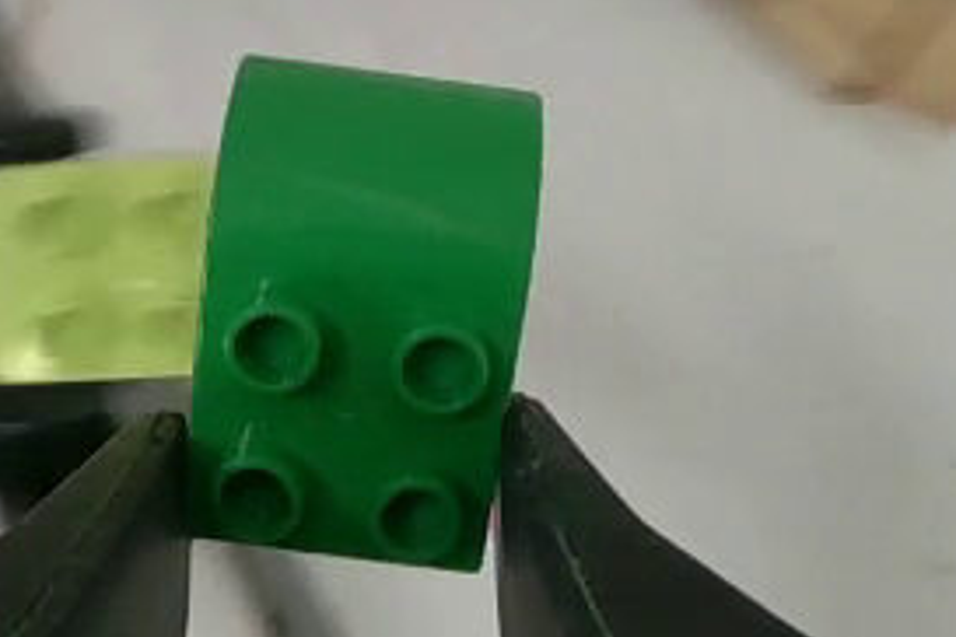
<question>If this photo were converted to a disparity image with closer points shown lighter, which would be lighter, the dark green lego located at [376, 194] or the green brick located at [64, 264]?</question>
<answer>The dark green lego.</answer>
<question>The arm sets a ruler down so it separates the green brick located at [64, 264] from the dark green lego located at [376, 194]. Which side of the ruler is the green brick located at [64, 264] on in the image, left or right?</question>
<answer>Left.</answer>
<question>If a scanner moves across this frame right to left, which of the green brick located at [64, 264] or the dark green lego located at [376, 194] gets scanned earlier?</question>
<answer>The dark green lego.</answer>
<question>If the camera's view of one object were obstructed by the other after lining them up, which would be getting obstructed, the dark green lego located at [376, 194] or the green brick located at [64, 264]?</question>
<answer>The green brick.</answer>
